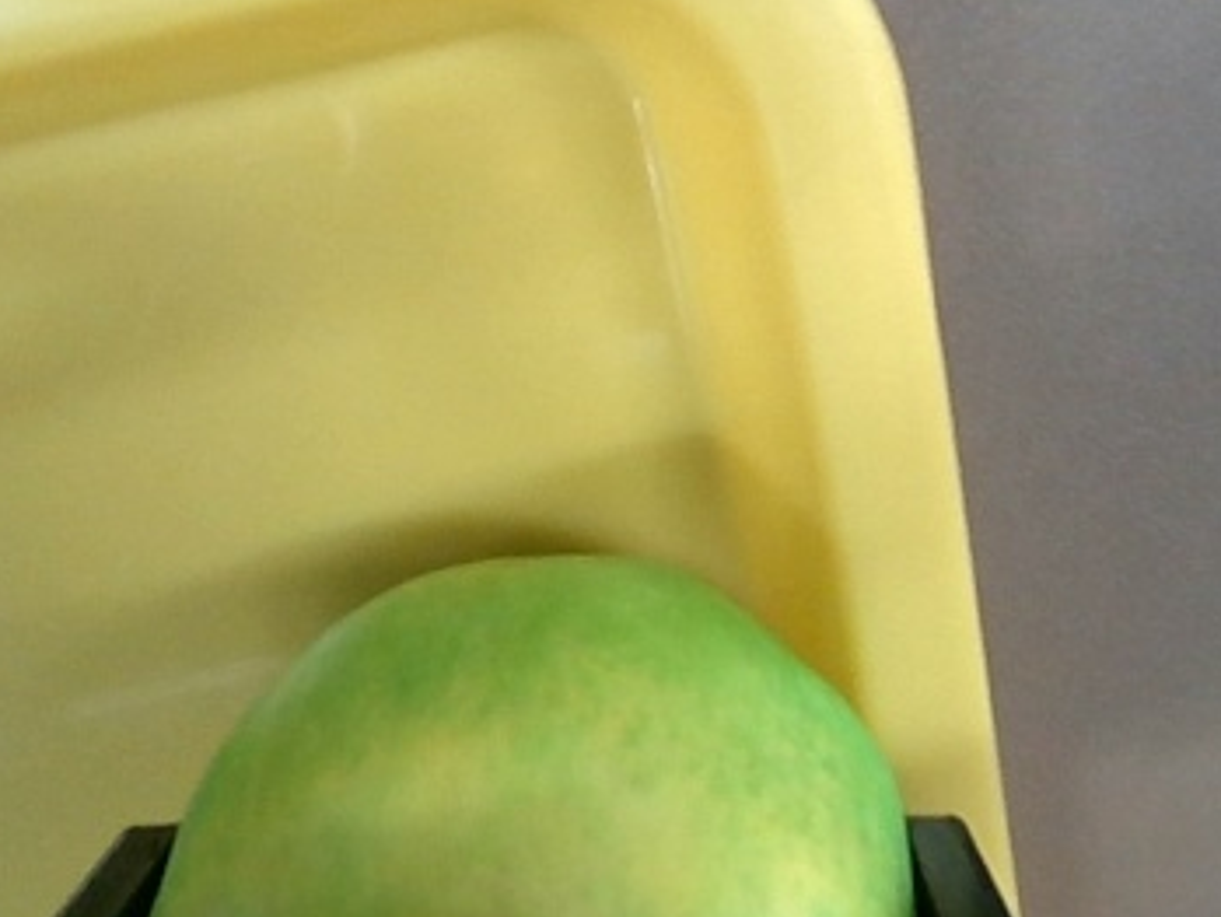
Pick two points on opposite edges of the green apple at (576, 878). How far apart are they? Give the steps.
Physical span ≈ 6.8 cm
Opposite edges: (166, 878), (911, 878)
Span in pixels = 911 - 166 = 745 px
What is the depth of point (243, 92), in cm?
14.8
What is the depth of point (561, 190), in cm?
15.4
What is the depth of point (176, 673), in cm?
17.5
